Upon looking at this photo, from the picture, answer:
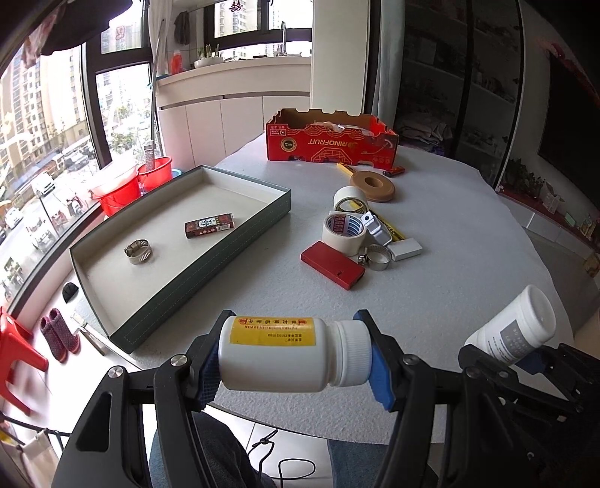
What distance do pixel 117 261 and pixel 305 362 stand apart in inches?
11.78

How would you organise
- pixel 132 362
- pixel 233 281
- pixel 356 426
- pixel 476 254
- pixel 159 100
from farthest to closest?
pixel 159 100
pixel 476 254
pixel 233 281
pixel 132 362
pixel 356 426

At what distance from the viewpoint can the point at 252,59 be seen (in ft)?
3.037

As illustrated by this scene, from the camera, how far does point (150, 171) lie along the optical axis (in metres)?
1.227

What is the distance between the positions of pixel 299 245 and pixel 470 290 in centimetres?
23.4

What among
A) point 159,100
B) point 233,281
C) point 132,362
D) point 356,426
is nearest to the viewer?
point 356,426

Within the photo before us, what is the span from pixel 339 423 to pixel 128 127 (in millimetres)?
1961

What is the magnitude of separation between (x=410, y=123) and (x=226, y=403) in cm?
137.2

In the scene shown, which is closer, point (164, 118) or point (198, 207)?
point (198, 207)

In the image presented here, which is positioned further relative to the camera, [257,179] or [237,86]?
[237,86]

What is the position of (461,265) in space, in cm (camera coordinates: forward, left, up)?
(26.1, -23.5, -1.3)

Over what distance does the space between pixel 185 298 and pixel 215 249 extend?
60 mm

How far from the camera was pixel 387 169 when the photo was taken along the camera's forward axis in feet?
1.494

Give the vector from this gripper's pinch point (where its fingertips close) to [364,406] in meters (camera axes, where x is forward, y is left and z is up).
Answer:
(0.018, -0.056, -0.084)

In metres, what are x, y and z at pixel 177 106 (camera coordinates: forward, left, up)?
(1.199, 0.814, 1.044)

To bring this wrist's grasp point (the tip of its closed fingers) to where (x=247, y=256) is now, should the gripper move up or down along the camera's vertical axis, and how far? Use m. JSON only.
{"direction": "up", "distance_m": 0.034}

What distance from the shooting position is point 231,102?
113.6 cm

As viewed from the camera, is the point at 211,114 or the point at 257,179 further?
the point at 211,114

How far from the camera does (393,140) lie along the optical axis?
1.393 feet

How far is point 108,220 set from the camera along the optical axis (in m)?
0.266

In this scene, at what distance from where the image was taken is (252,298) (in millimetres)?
227

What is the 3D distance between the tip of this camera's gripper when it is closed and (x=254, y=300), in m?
0.103

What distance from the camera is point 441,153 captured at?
37.91 inches

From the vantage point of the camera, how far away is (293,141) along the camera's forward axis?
0.453 meters

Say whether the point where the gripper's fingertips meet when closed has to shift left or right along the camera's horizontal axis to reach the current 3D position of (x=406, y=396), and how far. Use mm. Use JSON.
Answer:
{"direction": "right", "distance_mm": 38}

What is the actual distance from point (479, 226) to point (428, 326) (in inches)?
11.17

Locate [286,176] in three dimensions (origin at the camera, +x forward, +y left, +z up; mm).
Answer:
(428, 15, 154)
